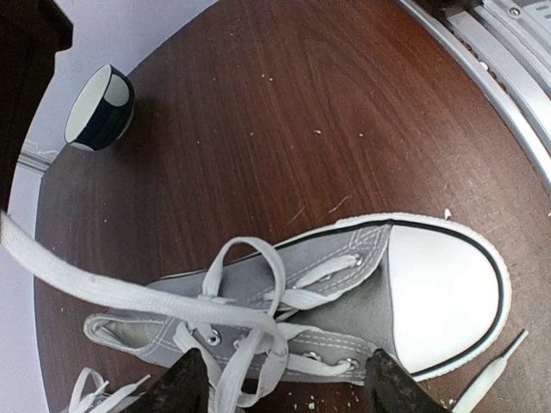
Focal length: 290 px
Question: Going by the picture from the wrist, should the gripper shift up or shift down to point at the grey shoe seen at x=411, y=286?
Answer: Going by the hand-eye camera, the hand must shift toward the grey shoe seen at x=411, y=286 up.

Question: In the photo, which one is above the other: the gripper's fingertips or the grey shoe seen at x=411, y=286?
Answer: The grey shoe seen at x=411, y=286 appears above the gripper's fingertips in the photo.

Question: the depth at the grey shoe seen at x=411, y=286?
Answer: From where the picture was taken, the grey shoe seen at x=411, y=286 is about 0.111 metres away.

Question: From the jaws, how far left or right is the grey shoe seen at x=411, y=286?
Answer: Measured left/right from the fingertips, the grey shoe seen at x=411, y=286 sits 0.053 metres right.

